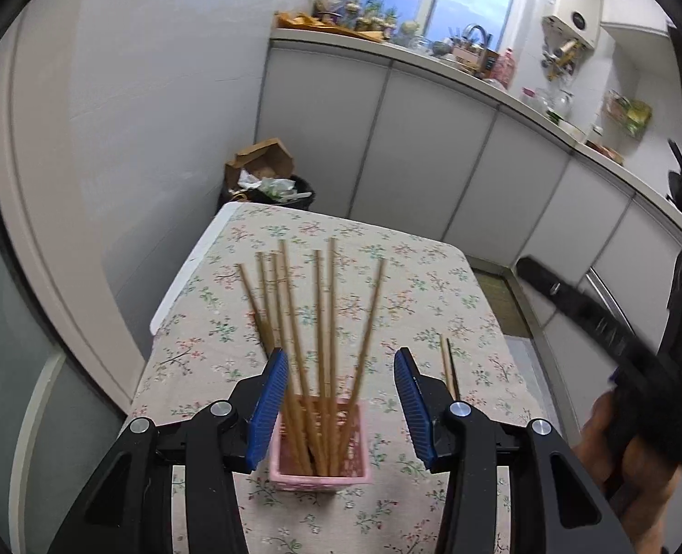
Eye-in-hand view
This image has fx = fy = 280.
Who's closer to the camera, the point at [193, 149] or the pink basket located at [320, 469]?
The pink basket located at [320, 469]
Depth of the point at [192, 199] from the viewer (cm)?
About 59.6cm
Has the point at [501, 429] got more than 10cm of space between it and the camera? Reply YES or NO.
NO
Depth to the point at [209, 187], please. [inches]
About 26.5in
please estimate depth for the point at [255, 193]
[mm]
About 688mm
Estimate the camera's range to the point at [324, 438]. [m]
About 0.206m
